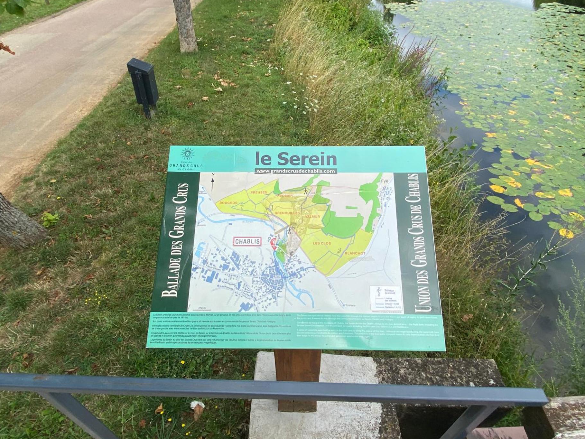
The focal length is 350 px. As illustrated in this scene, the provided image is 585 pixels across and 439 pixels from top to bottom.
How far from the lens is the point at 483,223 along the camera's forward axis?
456cm

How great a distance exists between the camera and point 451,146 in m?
5.82

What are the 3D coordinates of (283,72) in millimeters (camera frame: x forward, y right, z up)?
(6633, -168, 2805)

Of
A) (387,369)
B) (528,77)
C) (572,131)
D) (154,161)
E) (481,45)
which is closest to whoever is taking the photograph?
(387,369)

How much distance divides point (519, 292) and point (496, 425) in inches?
69.7

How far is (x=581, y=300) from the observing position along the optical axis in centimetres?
385

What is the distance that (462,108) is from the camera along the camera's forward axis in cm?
659

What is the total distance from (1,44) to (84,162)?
2.19 metres

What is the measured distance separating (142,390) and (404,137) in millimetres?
4559

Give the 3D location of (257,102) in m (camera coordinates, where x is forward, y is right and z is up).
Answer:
(5.63, -0.56, 1.88)

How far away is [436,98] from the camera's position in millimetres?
6867

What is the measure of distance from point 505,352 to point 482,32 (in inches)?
380

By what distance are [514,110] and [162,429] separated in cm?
721

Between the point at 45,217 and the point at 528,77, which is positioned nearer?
the point at 45,217

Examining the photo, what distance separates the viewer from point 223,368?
105 inches

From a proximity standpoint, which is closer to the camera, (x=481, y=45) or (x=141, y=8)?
(x=481, y=45)

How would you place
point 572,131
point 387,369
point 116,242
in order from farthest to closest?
1. point 572,131
2. point 116,242
3. point 387,369

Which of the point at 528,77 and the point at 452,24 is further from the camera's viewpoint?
the point at 452,24

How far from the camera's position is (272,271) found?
1647 mm

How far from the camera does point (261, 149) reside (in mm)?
1820

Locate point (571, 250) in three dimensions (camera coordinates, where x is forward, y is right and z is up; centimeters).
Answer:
(429, 342, -37)

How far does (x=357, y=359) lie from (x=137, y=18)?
10670mm

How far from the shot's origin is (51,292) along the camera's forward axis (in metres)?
3.01
